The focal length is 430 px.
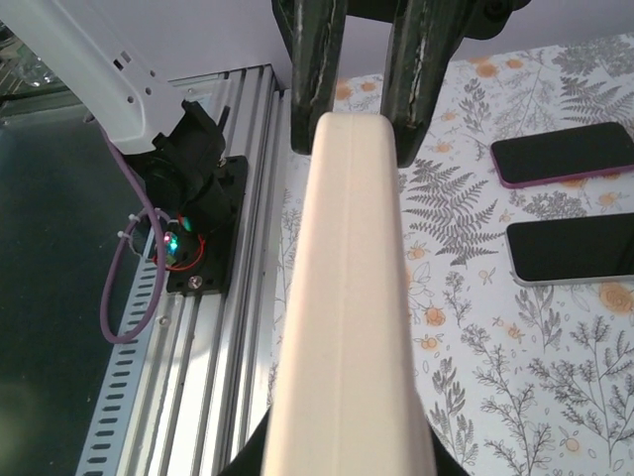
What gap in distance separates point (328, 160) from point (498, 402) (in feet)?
1.157

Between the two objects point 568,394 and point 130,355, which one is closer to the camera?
point 568,394

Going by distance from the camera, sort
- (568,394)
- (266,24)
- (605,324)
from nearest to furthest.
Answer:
(568,394), (605,324), (266,24)

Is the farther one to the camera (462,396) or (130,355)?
(130,355)

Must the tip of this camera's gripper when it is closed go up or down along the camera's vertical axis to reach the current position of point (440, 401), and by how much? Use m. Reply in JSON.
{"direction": "down", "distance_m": 0.103}

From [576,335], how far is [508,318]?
5.6cm

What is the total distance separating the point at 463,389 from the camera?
0.353 m

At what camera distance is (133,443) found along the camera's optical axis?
39.0 cm

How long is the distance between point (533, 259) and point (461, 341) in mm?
109

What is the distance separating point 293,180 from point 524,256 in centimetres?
28.3

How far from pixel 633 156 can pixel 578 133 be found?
0.205 feet

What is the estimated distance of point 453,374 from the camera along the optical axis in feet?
1.187

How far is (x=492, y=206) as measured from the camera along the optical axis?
45.1 centimetres

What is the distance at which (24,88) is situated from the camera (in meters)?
0.825

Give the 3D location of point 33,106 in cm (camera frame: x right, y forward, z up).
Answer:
(-50.3, 77.7, 23.3)

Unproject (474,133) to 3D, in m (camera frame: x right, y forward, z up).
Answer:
(0.195, 0.518, 0.129)

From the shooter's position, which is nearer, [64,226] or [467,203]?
[467,203]

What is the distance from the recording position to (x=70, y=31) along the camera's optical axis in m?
0.312

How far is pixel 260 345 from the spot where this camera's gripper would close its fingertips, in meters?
0.339

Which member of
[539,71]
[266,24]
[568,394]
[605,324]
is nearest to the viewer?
[568,394]

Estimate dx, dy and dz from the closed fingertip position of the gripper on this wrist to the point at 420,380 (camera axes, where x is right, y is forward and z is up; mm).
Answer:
(84, 271, -89)

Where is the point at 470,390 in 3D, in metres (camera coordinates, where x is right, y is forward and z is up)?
(0.130, 0.352, -0.129)

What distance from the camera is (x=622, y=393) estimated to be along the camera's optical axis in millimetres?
323

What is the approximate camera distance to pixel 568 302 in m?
0.373

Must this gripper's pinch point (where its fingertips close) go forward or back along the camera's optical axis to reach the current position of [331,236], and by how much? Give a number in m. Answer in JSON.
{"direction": "back", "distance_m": 0.047}

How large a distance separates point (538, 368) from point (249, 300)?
0.926 feet

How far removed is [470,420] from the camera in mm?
338
